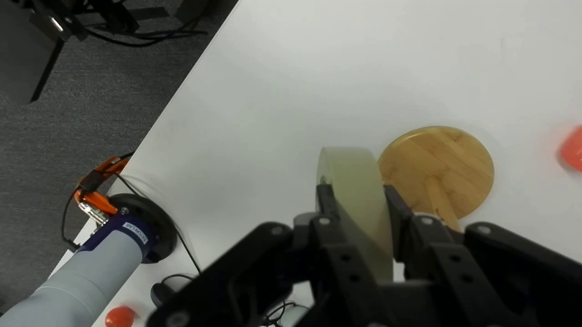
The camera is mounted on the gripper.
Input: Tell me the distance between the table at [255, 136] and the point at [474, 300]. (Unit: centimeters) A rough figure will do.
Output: Just about 45 cm.
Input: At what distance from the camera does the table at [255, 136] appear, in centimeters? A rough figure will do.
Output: Depth: 51 cm.
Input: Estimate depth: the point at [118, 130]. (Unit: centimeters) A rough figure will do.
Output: 145 cm from the camera.
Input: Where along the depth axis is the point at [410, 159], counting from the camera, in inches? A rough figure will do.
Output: The depth is 18 in.
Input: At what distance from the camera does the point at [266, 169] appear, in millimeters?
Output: Close to 536 mm.
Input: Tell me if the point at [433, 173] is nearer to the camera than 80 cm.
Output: yes
